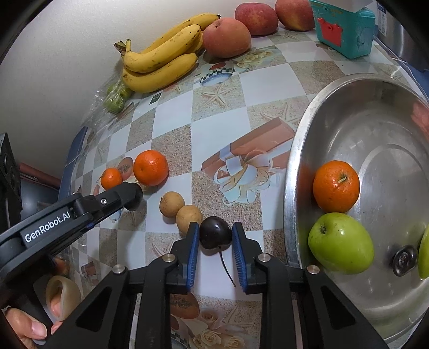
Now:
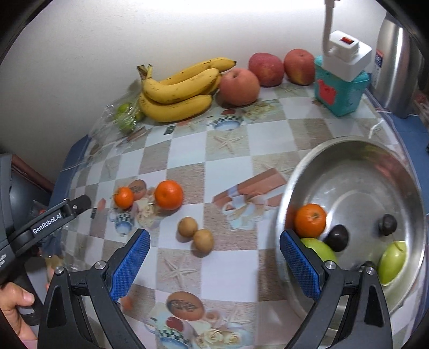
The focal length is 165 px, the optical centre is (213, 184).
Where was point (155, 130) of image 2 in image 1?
[143, 102]
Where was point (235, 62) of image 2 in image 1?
[218, 15]
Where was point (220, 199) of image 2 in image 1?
[211, 165]
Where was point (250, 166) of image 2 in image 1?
[246, 119]
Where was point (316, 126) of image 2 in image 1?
[326, 68]
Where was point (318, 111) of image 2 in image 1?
[325, 54]
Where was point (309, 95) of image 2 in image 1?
[311, 39]
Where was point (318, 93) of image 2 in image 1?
[321, 35]
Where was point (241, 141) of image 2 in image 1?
[233, 92]
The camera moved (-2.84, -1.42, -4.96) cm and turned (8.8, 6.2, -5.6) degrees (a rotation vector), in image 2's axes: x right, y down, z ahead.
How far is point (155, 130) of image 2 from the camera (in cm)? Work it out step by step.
Same point in image 1: (143, 102)
Lens distortion: too large to triangulate
Estimated depth ≈ 32.1 cm
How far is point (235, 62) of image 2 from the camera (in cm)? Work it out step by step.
Same point in image 1: (218, 15)
Lens distortion: too large to triangulate
Estimated depth ≈ 26.3 cm
